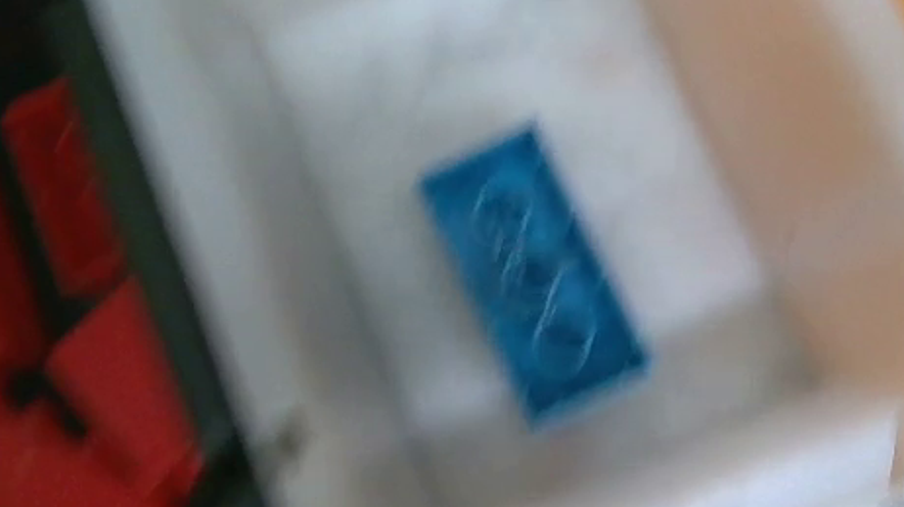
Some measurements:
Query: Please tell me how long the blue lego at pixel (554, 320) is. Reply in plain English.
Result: The span of the blue lego at pixel (554, 320) along its longest direction is 0.061 m.
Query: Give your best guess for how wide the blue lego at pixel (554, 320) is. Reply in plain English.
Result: Side to side, the width of the blue lego at pixel (554, 320) is about 0.029 m.
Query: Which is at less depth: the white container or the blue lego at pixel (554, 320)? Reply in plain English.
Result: From the camera's viewpoint, the closer of the white container and the blue lego at pixel (554, 320) is the blue lego.
